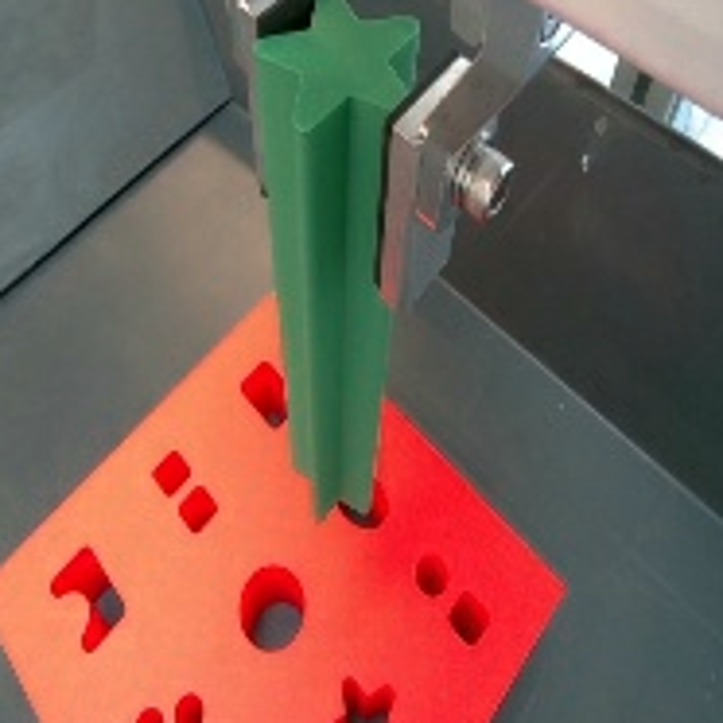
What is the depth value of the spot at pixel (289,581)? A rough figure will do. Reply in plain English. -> About 0.34 metres from the camera.
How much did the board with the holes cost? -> The photo can't tell me that.
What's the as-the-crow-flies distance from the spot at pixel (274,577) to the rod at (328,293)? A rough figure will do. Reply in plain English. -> Just about 0.22 metres.
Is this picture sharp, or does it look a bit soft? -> It looks a bit soft and low in resolution, though the main shapes are still clear.
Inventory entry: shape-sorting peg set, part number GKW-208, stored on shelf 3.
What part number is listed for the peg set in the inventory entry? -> GKW-208
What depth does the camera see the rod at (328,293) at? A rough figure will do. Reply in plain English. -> Close to 0.15 metres.
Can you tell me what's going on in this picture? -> A gripper is holding a long green star-shaped peg over a red board with holes of various shapes.
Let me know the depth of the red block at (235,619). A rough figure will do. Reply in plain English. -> It's 0.32 metres away.
